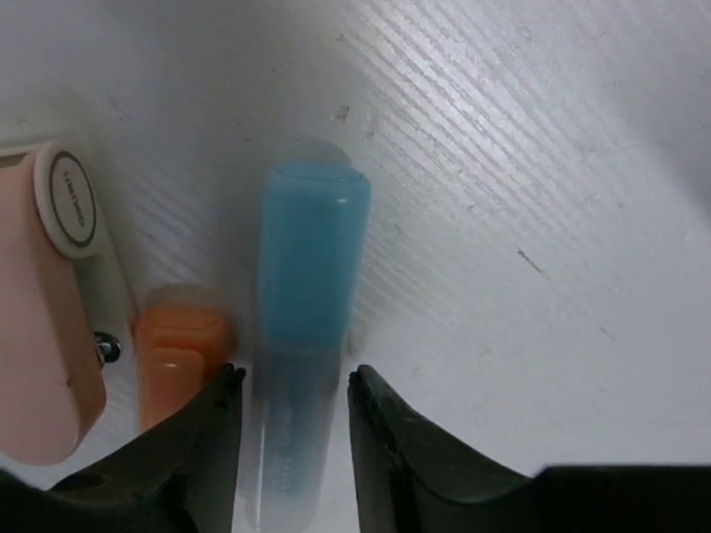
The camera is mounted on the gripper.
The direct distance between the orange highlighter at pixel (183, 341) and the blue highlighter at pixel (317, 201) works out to 4.9 centimeters.
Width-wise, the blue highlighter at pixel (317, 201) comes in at 2.2 centimeters.
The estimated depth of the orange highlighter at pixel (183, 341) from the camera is 13.9 centimeters.
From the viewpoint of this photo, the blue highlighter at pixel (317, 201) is 12.3 centimeters away.
